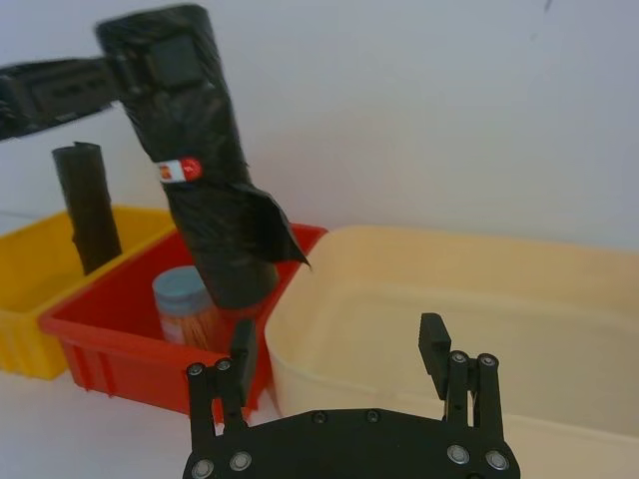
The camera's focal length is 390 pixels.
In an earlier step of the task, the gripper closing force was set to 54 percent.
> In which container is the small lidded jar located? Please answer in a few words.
In the red bin
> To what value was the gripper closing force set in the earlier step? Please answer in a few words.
54 percent
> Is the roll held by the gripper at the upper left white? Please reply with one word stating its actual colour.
Black
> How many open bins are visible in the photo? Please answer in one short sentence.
Three open bins are visible.
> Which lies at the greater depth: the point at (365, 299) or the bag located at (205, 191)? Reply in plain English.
Of the two, the point at (365, 299) and the bag located at (205, 191), the farther is the point at (365, 299).
